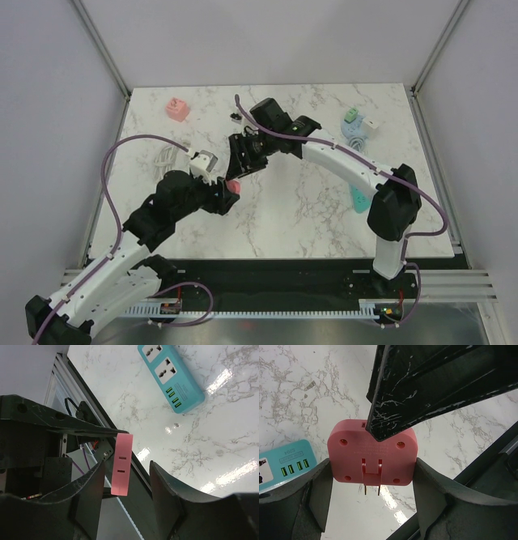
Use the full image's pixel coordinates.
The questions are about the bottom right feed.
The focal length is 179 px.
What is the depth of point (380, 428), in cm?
9.8
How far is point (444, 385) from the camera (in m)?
0.08
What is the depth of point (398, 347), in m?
0.07
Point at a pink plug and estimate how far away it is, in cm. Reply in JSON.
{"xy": [371, 452], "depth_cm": 12.6}
